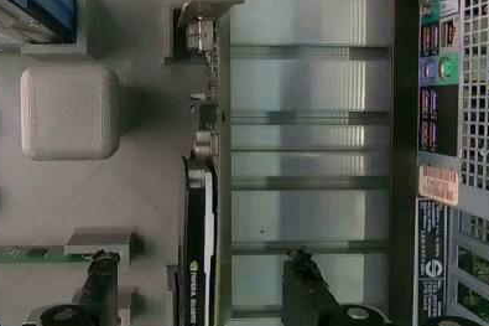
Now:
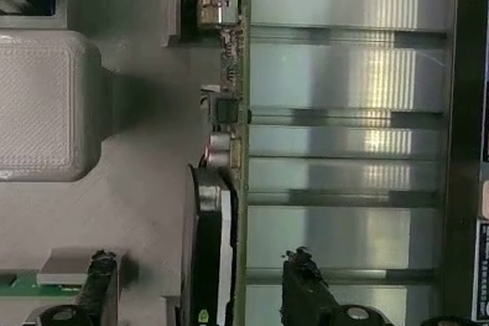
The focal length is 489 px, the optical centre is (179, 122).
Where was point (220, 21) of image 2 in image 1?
[201, 48]
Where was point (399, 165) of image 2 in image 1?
[354, 155]
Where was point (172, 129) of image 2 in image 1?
[169, 129]
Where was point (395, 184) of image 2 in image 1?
[352, 170]
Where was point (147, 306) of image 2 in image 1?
[153, 273]
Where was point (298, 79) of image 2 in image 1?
[271, 87]
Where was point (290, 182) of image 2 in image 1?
[267, 171]
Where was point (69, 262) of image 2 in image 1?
[90, 237]
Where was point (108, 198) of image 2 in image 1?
[119, 186]
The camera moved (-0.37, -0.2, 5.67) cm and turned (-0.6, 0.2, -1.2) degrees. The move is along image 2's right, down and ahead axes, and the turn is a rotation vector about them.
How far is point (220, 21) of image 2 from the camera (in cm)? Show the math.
Match in image 1: (201, 48)
Lens distortion: small
Without the rotation = (201, 48) rotated by (0.6, -0.2, 1.2) degrees = (201, 43)
Parallax in y = 43 - 21 = 22 px
Pixels from centre = 43 - 122 = -79 px
Depth = (focal length · move down - pixels from centre · move ahead) / parallax = (489 · (-0.2) - (-79) · 5.67) / 22 = (-97.8 - (-447.93)) / 22 = 350.13 / 22 = 15.9 cm
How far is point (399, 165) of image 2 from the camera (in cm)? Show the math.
Match in image 1: (354, 155)
Lens distortion: small
Without the rotation = (354, 155) rotated by (0.6, -0.2, 1.2) degrees = (351, 153)
Parallax in x = 351 - 399 = -48 px
Pixels from centre = 351 - 179 = 172 px
Depth = (focal length · move right - pixels from centre · move ahead) / parallax = (489 · (-0.37) - 172 · 5.67) / (-48) = (-180.93 - 975.24) / (-48) = -1156.17 / (-48) = 24.1 cm
